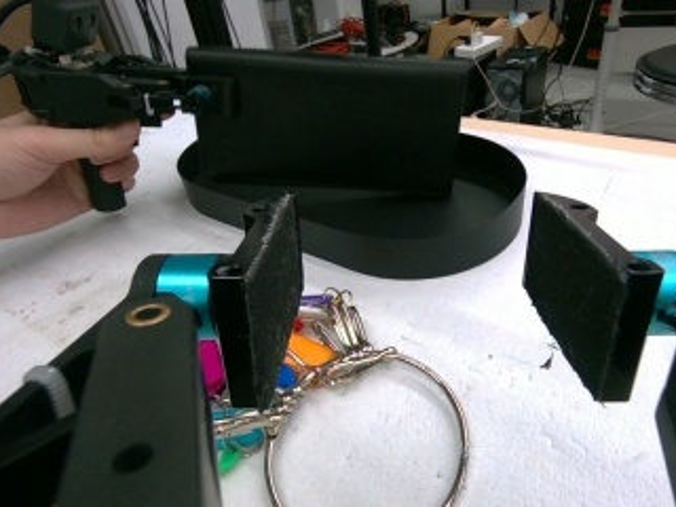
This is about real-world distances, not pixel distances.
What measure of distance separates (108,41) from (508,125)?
1933 mm

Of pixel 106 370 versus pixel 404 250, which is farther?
pixel 404 250

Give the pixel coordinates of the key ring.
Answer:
(353, 412)

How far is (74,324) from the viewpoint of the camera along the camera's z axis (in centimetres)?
29.1

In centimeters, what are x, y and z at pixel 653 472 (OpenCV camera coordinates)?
(12.0, 8.3, 16.4)

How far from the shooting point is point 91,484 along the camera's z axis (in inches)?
1.91

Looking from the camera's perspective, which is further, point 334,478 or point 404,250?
point 404,250

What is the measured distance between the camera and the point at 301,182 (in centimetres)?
35.7

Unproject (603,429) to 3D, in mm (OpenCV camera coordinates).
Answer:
(110, 73, 180)

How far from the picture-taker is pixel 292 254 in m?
0.115

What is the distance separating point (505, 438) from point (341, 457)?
0.226 ft

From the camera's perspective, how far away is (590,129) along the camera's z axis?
64.68 inches

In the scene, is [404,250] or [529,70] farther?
[529,70]

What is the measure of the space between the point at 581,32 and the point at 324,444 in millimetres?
2766

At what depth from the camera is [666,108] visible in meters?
1.865

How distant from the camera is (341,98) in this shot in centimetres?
31.3

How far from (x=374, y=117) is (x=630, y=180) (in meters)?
0.200

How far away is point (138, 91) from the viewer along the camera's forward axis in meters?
0.300
